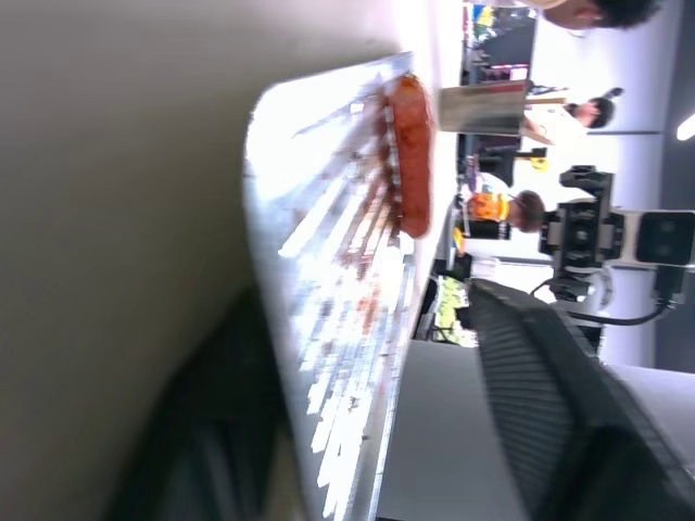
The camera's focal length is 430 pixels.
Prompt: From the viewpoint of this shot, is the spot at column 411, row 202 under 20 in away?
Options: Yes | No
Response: Yes

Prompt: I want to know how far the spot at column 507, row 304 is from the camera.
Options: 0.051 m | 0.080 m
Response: 0.080 m

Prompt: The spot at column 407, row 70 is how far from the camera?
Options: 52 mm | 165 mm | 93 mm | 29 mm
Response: 165 mm

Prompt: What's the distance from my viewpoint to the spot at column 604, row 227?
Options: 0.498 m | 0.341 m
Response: 0.341 m

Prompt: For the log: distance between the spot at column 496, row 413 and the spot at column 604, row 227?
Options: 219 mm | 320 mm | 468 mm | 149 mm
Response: 320 mm

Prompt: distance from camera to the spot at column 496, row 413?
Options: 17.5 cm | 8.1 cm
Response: 8.1 cm

